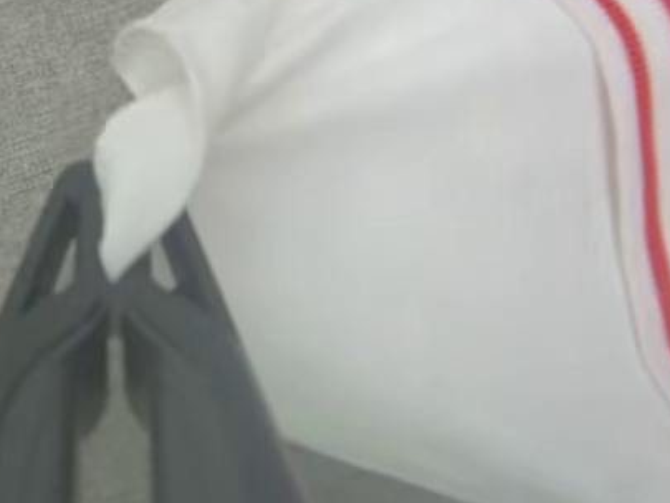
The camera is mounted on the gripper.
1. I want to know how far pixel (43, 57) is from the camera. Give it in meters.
0.182
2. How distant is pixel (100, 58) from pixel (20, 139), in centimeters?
2.7
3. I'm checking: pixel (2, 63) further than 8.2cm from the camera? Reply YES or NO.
YES
